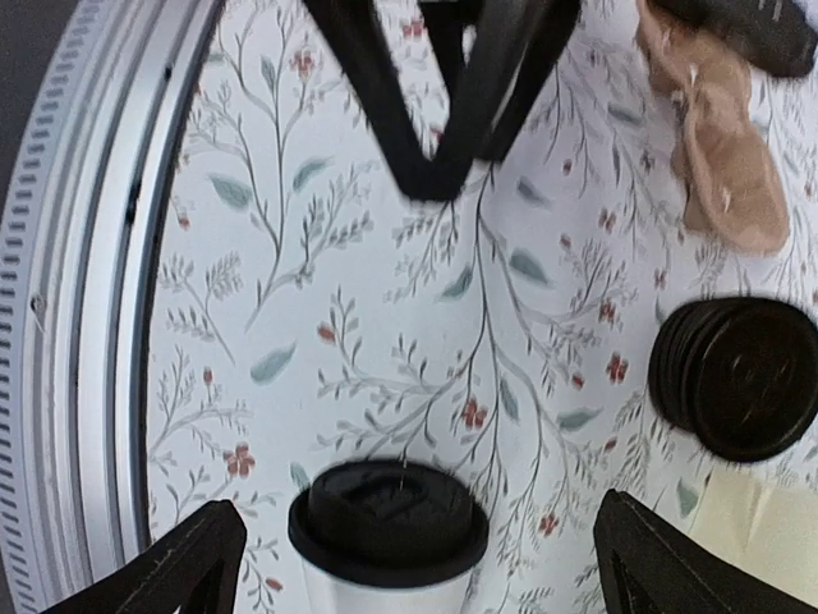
Operator: Express the black lid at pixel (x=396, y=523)'s location in a fingertip-centered frame whose axes match the camera (x right, y down, z forward). Units: meters.
Robot: (-0.007, 0.031, 0.059)
Operator: Measured from the gripper fingertips, where does the brown cup carrier sit? Use meters and the camera axes x right, y down, z forward, and give x, y, z.
Robot: (0.237, -0.162, 0.169)
